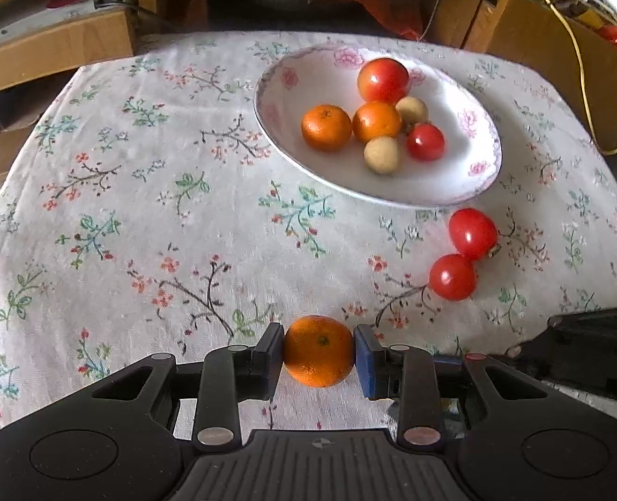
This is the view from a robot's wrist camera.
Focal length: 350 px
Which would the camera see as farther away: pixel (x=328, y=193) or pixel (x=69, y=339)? Pixel (x=328, y=193).
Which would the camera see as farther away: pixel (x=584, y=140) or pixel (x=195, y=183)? Pixel (x=584, y=140).
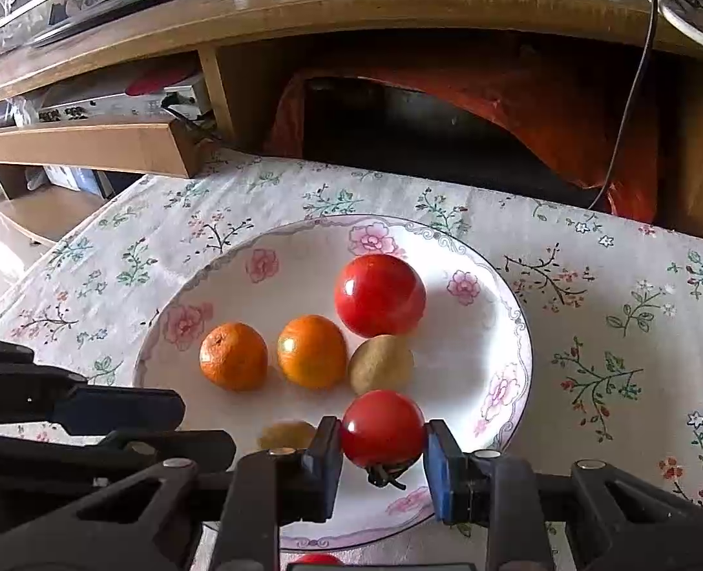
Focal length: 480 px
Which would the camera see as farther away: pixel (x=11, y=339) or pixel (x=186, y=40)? Pixel (x=186, y=40).
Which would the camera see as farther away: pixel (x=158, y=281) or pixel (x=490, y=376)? Pixel (x=158, y=281).
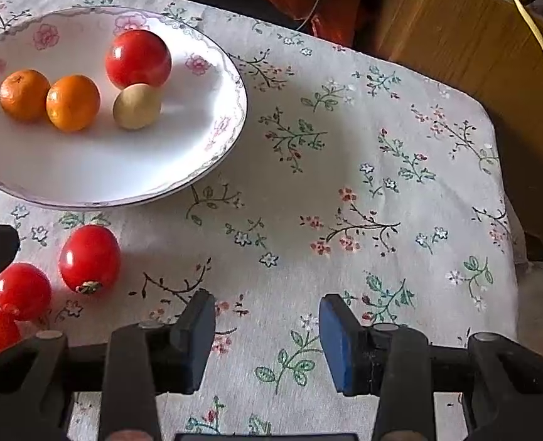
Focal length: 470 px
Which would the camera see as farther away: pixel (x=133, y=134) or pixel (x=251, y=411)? Pixel (x=133, y=134).
